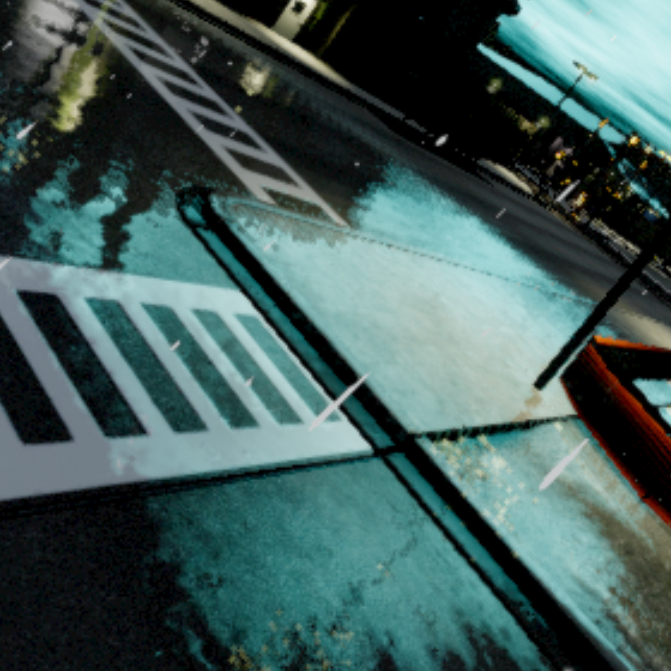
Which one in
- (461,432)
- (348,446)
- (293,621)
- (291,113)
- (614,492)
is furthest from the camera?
(291,113)

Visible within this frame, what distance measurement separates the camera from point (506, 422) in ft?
38.0

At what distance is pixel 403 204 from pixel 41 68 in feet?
38.0

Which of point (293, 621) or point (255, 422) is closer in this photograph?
point (293, 621)

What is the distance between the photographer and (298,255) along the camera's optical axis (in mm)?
12011

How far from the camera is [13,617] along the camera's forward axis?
4881 mm

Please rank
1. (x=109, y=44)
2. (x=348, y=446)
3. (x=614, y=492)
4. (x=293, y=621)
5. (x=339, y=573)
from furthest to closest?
(x=109, y=44)
(x=614, y=492)
(x=348, y=446)
(x=339, y=573)
(x=293, y=621)

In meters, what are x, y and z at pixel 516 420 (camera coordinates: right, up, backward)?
(2.85, -1.29, -11.90)

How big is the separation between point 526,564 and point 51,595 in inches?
196

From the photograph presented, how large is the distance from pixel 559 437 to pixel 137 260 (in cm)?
763

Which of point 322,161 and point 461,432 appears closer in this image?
point 461,432

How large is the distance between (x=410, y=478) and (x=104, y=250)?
431 centimetres

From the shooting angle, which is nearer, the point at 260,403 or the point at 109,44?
the point at 260,403

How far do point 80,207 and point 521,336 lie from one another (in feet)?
33.1

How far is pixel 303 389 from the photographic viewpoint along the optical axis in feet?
30.1

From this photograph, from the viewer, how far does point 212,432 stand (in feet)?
24.4

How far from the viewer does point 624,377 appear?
1382 centimetres

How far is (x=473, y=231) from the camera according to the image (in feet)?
85.2

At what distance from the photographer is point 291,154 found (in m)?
18.6

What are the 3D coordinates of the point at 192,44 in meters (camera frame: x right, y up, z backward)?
(-4.14, 8.62, -22.40)

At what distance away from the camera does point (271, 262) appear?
433 inches

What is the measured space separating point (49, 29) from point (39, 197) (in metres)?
7.30

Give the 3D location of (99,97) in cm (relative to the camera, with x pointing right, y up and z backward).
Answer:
(-397, 412, -1330)
